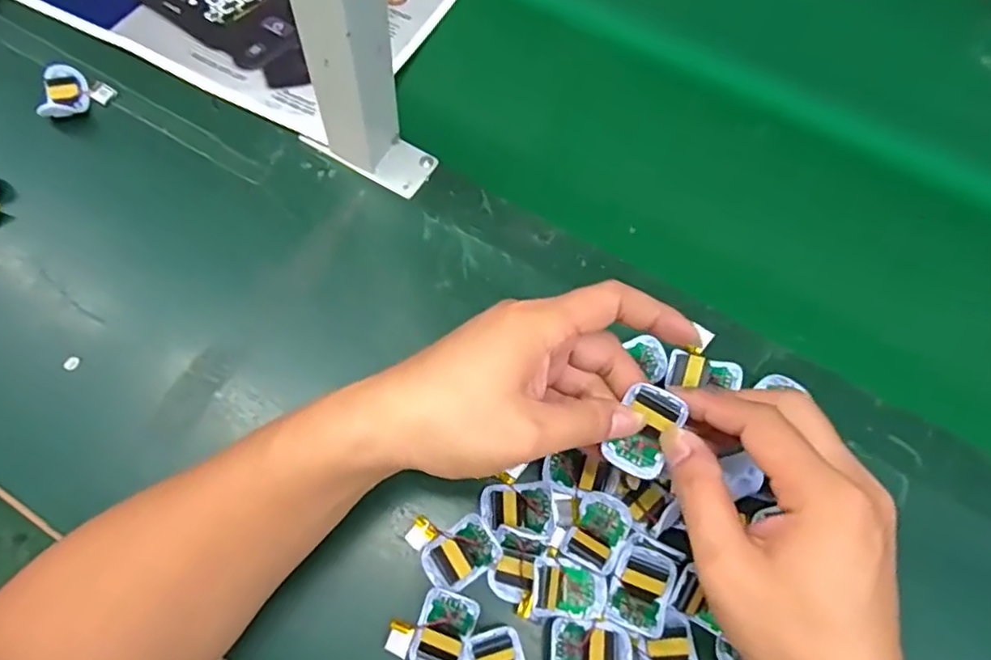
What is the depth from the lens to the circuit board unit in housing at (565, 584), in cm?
34.2
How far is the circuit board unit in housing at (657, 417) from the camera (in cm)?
30.5
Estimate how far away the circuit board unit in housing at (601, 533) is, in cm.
35.5
